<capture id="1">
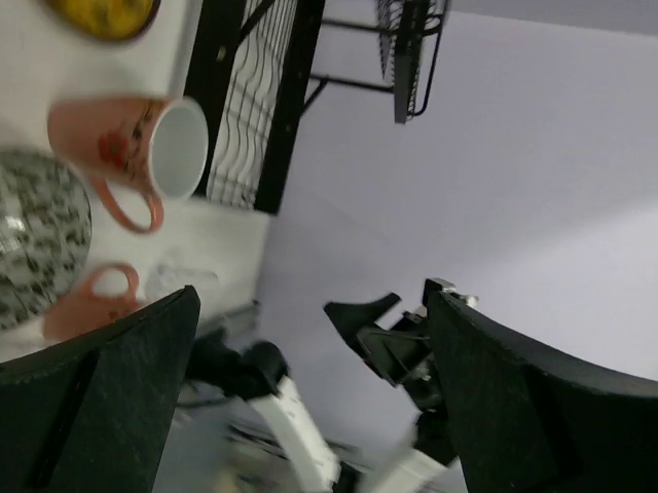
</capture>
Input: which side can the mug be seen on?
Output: left
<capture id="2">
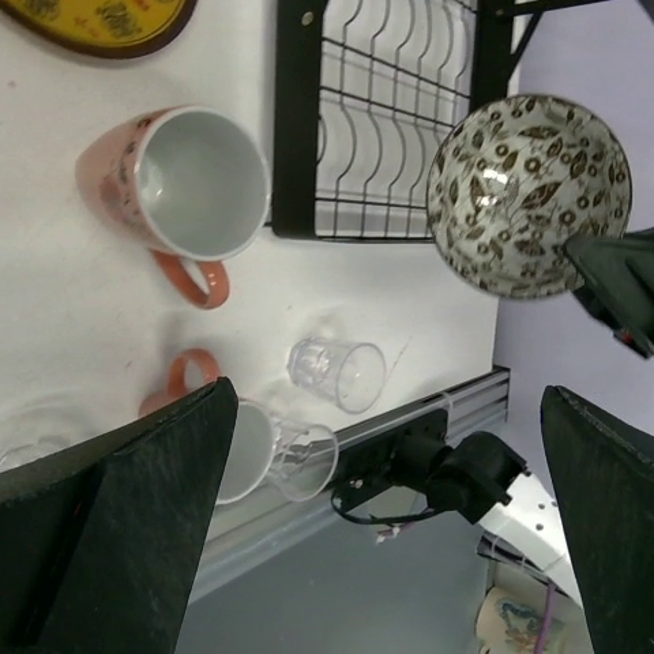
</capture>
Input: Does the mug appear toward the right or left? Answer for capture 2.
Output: left
